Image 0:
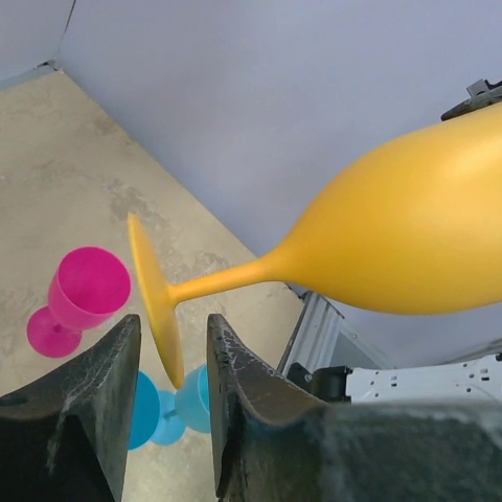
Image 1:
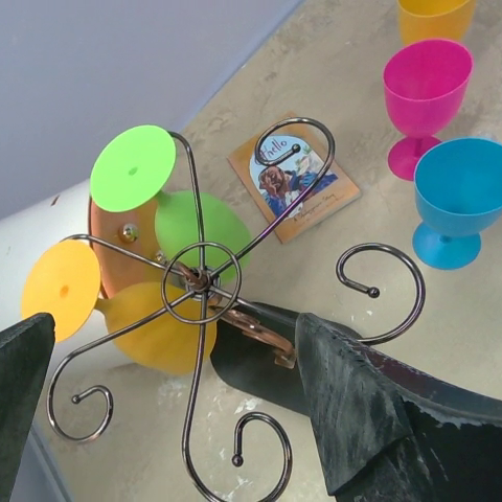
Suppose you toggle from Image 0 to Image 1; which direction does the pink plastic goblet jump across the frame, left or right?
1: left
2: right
2
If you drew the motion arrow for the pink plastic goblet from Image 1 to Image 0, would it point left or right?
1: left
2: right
1
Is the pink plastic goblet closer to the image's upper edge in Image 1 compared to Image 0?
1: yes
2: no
1
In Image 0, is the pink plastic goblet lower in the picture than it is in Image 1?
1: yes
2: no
1
